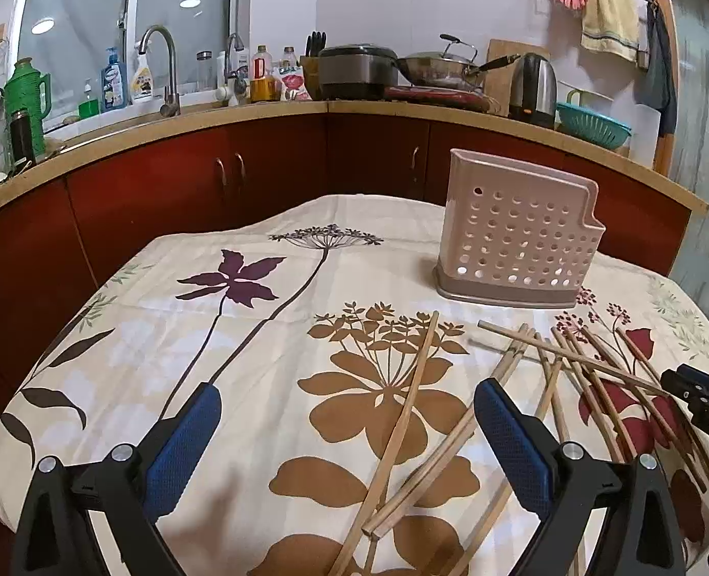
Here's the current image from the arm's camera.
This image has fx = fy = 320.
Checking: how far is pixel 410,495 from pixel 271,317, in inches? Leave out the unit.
7.8

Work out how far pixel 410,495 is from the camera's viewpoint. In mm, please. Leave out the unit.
153

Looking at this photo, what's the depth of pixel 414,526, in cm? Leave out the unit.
13.9

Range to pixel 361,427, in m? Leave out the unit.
0.196

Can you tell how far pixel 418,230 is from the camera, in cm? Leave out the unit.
49.4

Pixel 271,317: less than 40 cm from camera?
yep

